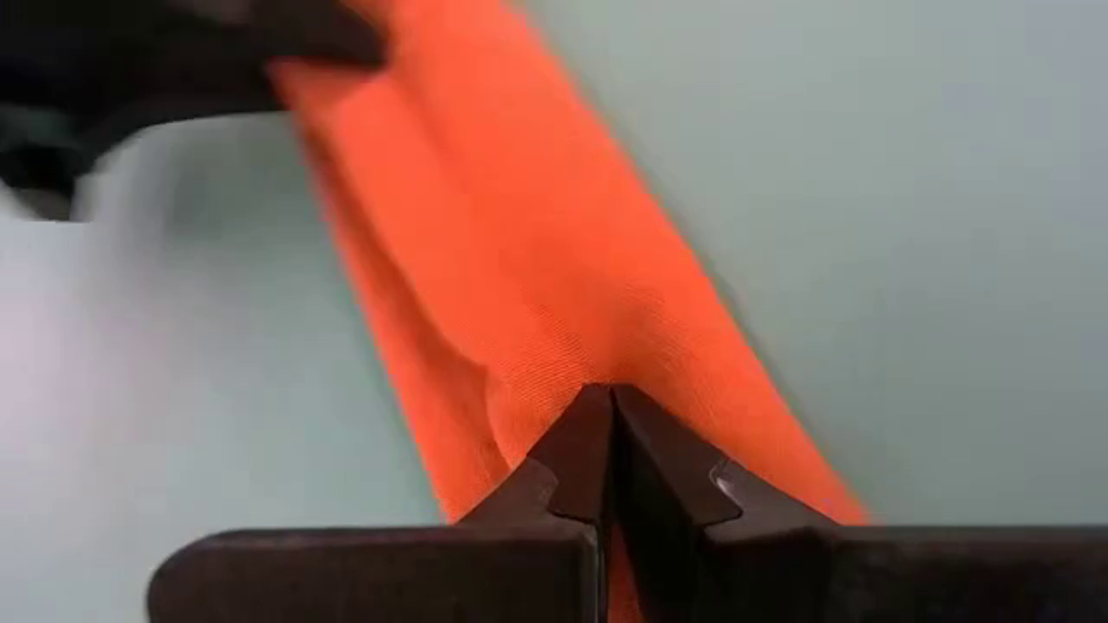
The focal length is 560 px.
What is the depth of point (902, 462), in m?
0.092
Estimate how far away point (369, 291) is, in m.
0.130
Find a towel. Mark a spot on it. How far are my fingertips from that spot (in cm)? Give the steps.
Where the fingertips would meet: pixel (610, 414), depth ~ 11.0 cm
Towel: pixel (532, 286), depth ~ 12.0 cm
Forward = object depth - fingertip depth = 12.0 - 11.0 = 1.0 cm
Right of the fingertips ~ -1.6 cm
Down from the fingertips ~ -2.6 cm
Straight-line distance = sqrt(forward**2 + right**2 + down**2) = sqrt(1.0**2 + (-1.6)**2 + (-2.6)**2) = 3.2 cm
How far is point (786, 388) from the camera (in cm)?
10.1
